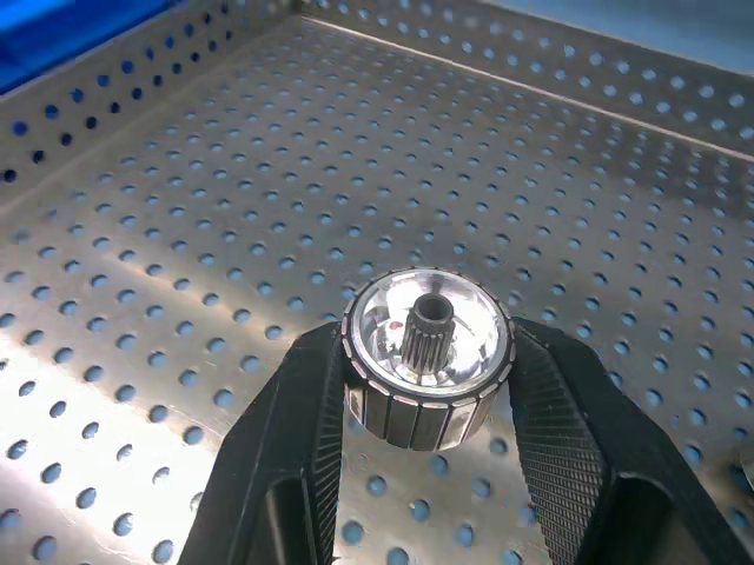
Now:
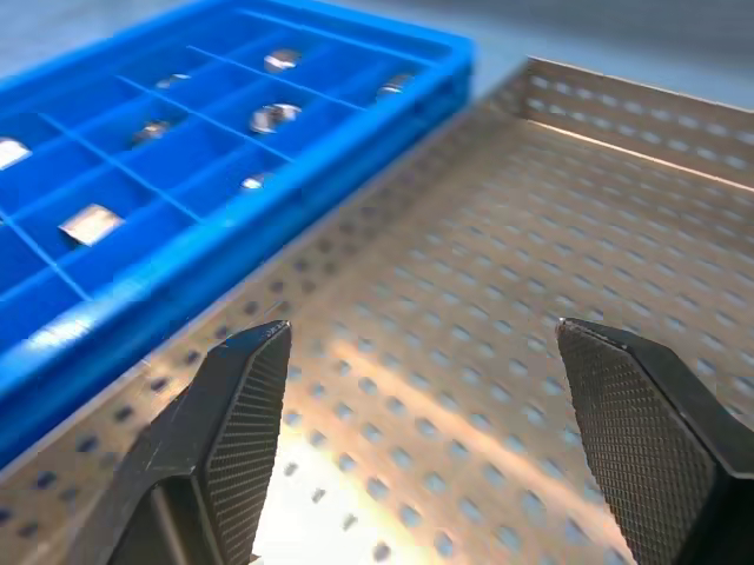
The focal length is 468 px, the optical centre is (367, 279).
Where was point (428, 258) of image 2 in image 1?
[179, 131]
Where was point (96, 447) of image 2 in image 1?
out of view
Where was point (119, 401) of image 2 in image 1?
out of view
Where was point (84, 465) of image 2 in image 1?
out of view
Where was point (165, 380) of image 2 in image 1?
out of view
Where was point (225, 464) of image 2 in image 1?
on the gripper
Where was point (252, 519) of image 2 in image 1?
on the gripper
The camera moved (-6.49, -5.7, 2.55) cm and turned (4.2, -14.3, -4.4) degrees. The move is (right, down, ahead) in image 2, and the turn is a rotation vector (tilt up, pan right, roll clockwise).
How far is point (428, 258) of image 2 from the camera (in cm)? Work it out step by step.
In image 1: (179, 131)
Lens distortion: small
With the camera's turn undone = (179, 131) rotated by (-4.2, 14.3, 4.4) degrees = (316, 167)
Parallax in x = 316 - 428 = -112 px
Pixels from centre = 316 - 367 = -51 px
Depth = (focal length * move right - pixels from centre * move ahead) / parallax = (468 * (-6.49) - (-51) * 2.55) / (-112) = (-3037.32 - (-130.05)) / (-112) = -2907.27 / (-112) = 26.0 cm
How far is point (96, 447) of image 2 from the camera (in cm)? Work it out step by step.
In image 1: out of view, so can't triangulate
Depth by eye ≈ 18.1 cm
